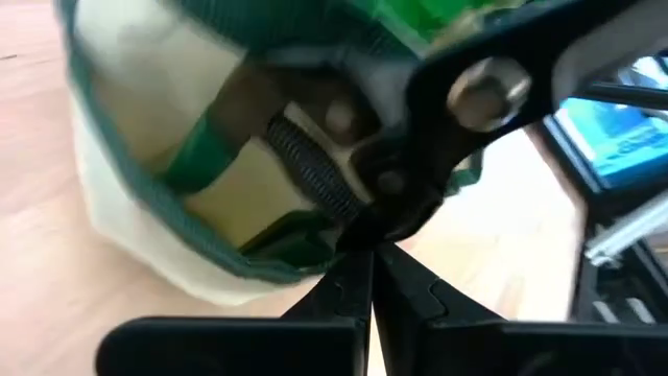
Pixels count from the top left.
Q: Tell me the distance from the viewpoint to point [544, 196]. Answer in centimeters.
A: It's about 42.9cm away.
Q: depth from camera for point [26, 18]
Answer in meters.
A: Looks like 0.161m.
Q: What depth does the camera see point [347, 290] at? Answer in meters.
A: It's 0.068m away.
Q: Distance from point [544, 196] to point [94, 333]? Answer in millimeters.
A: ~470mm
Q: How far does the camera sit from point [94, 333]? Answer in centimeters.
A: I'd estimate 13.1cm.
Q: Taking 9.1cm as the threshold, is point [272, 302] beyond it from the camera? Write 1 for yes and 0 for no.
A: 1
